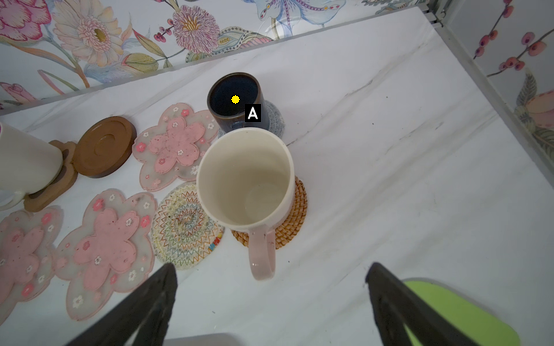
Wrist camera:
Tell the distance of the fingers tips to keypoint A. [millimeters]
207
